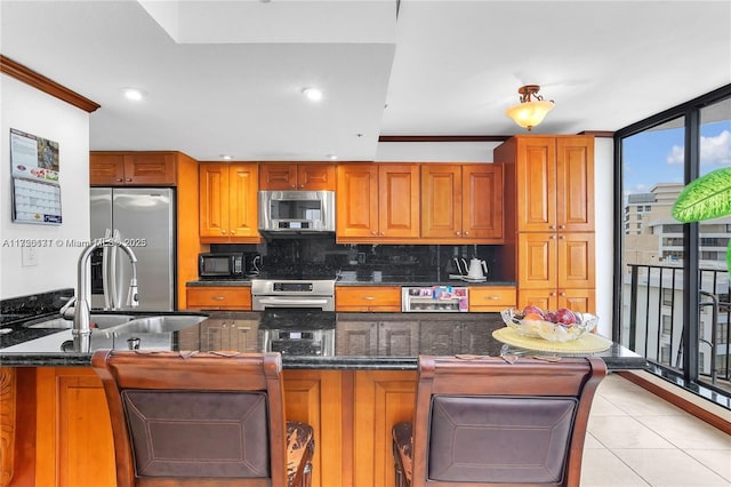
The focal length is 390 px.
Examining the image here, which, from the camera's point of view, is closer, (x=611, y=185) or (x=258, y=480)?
(x=258, y=480)

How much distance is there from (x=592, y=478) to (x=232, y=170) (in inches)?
148

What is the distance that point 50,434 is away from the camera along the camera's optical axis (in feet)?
4.76

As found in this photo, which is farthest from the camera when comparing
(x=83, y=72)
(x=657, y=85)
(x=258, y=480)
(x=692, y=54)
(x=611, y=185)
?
(x=611, y=185)

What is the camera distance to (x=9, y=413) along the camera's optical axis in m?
1.43

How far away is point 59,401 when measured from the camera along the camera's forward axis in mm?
1454

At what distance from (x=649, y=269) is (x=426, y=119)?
260 centimetres

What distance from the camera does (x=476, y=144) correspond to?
4.03m

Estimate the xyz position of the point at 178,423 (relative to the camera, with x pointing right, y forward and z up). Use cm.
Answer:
(-47, 98, -45)

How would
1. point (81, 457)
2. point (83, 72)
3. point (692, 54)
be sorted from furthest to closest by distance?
1. point (692, 54)
2. point (83, 72)
3. point (81, 457)

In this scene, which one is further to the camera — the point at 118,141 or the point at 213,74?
the point at 118,141

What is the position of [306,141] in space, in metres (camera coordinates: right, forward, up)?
(-0.47, 3.12, 0.82)

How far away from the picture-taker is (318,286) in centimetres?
363

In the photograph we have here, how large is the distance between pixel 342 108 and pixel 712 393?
331 cm

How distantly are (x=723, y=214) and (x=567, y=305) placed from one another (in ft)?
6.74

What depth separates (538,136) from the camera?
3.53 m

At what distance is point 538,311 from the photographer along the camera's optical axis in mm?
1432

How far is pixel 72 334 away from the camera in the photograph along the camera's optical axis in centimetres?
154

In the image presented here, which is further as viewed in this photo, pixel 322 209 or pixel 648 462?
pixel 322 209

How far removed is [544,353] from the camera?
130 cm

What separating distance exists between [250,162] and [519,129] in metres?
2.68

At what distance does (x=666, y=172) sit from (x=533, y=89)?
165 cm

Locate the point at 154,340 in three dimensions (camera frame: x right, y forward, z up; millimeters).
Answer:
(-806, 1481, -369)
